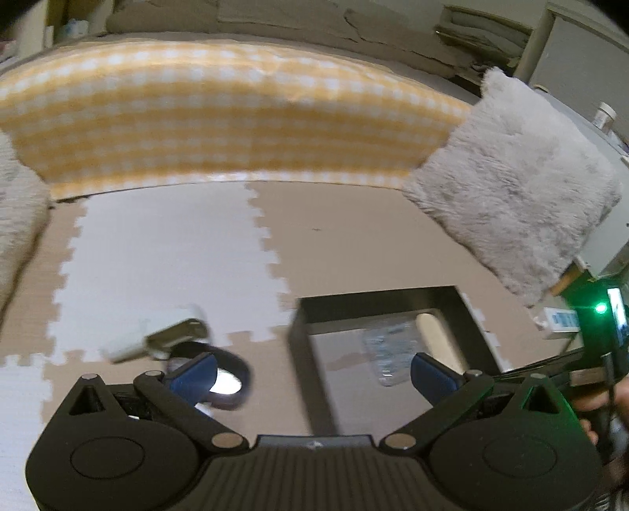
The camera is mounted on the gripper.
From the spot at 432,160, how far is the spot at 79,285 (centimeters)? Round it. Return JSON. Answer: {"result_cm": 63}
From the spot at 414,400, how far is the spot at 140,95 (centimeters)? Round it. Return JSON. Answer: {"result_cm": 50}
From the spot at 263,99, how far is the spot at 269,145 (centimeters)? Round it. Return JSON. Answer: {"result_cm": 9}
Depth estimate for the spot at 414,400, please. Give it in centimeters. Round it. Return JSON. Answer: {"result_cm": 29}
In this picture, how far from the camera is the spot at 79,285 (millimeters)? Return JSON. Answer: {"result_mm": 273}
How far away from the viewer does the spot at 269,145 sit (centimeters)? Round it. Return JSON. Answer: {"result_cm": 43}
